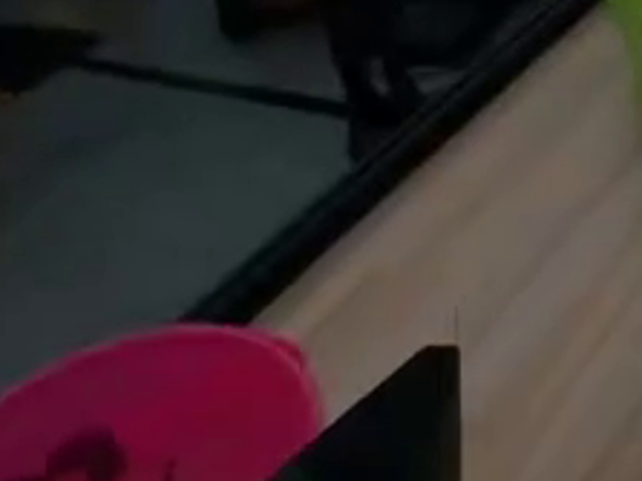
Along the camera's viewing axis, point (303, 197) is 2.29 metres out.
Seen from the camera, point (10, 128) lies further off than point (387, 128) by about 0.83 metres.
The depth of point (392, 4) is 2.38 metres.
